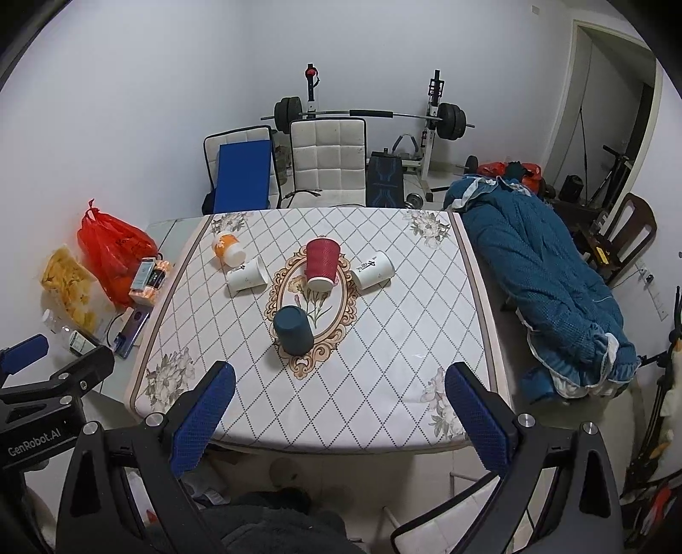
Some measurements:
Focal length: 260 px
Measured from the camera, the surface at (511,174) is 189.1 centimeters away.
In this photo, of the surface at (371,384) and the surface at (265,261), the one closer to the camera is the surface at (371,384).
Comparing the surface at (422,163) with the surface at (301,316), the nearer to the camera is the surface at (301,316).
